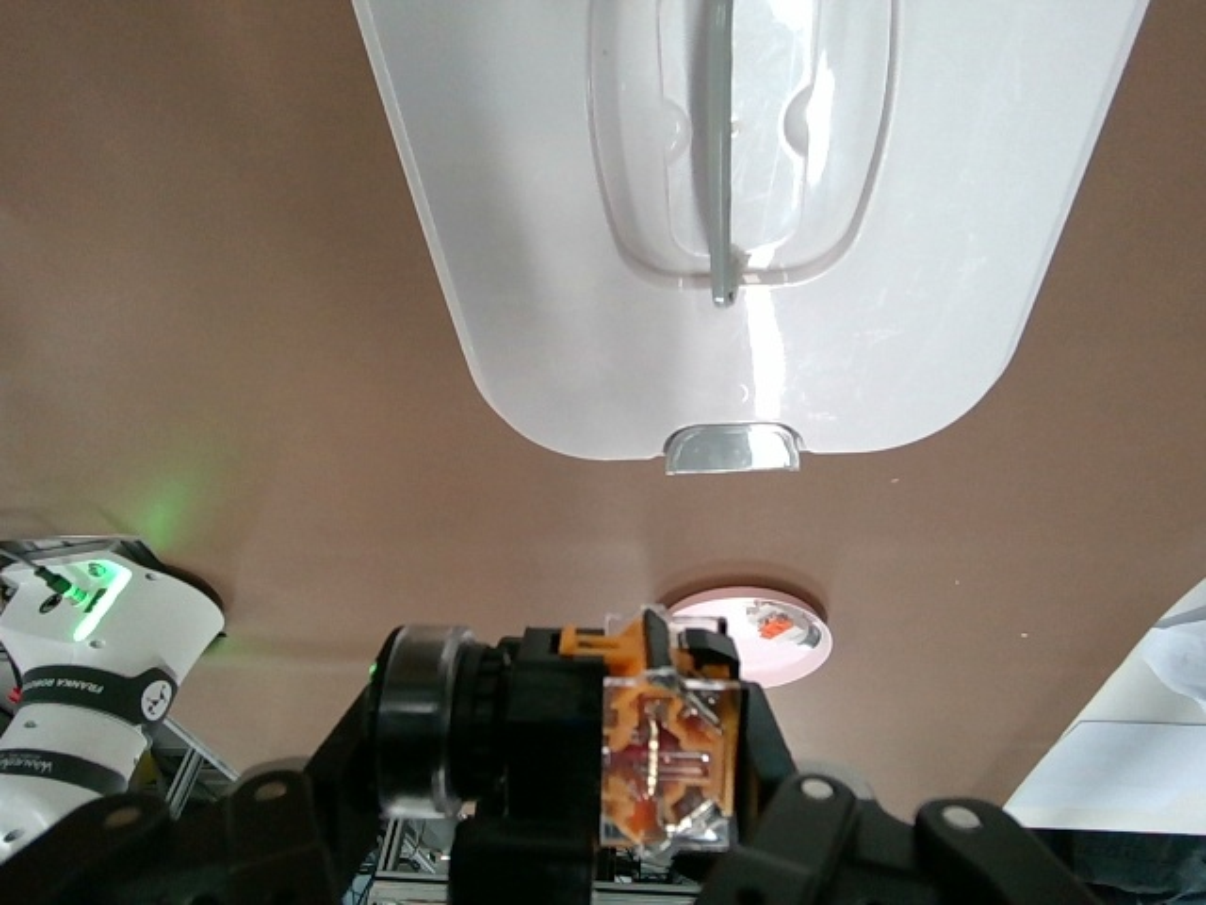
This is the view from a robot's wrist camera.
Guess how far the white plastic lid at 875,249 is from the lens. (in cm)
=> Approximately 27.0 cm
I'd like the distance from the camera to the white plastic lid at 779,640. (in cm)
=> Approximately 72.9 cm
